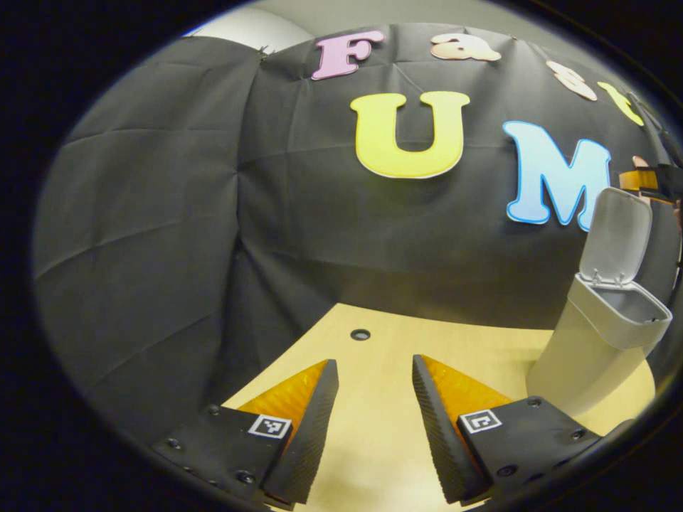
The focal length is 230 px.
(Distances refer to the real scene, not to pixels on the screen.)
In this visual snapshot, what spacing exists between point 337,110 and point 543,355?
100.0cm

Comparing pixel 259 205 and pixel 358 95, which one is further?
pixel 259 205

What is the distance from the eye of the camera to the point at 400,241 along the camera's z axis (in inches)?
25.36

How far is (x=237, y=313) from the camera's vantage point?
95.3 cm

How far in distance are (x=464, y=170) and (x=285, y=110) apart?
709 mm

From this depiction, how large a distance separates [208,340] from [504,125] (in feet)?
4.394

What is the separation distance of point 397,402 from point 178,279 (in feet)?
2.624

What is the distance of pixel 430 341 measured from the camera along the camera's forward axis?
59.6 centimetres

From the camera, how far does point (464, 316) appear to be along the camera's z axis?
608mm

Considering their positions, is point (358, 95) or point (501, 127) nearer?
point (501, 127)

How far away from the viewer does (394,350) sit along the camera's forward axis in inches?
22.56

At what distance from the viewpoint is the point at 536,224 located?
432mm

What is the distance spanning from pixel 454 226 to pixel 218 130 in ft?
3.118

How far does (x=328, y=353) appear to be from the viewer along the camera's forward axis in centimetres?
57.1

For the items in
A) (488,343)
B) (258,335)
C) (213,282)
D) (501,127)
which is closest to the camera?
(501,127)

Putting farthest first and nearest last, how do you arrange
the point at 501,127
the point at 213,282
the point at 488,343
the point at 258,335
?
the point at 258,335
the point at 213,282
the point at 488,343
the point at 501,127

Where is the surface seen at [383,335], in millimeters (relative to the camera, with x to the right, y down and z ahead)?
(124, 275, 645)

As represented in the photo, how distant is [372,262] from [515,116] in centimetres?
68.8

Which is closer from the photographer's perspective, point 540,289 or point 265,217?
point 540,289

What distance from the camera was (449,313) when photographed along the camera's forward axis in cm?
63.0

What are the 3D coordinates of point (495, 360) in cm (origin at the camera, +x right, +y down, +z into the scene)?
(42.1, 33.3, 46.5)

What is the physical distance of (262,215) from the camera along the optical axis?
0.853m

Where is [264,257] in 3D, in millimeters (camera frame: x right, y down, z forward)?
(-318, 7, 897)
